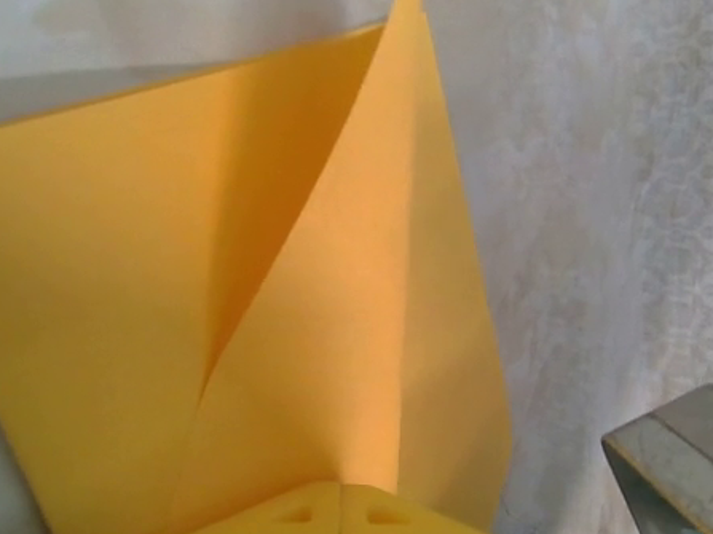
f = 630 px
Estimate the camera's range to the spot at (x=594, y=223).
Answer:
0.206 m.
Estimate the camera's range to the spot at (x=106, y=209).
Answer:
0.068 m.
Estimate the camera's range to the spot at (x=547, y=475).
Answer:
0.184 m.
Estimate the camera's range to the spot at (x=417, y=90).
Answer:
0.117 m.
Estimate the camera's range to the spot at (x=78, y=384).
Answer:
0.067 m.
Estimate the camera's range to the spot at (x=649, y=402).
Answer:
0.279 m.
